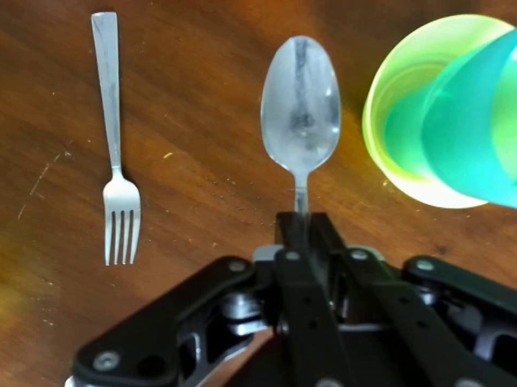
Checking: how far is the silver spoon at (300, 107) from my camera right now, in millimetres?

That's 167 millimetres.

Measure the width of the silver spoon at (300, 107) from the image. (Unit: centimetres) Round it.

It measures about 3 centimetres.

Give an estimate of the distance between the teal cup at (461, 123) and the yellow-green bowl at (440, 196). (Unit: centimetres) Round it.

Roughly 9 centimetres in a straight line.

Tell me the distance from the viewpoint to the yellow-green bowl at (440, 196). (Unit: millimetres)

That's 250 millimetres.

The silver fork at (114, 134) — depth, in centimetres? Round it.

I'd estimate 29 centimetres.

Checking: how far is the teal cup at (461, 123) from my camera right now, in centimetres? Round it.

17 centimetres, roughly.

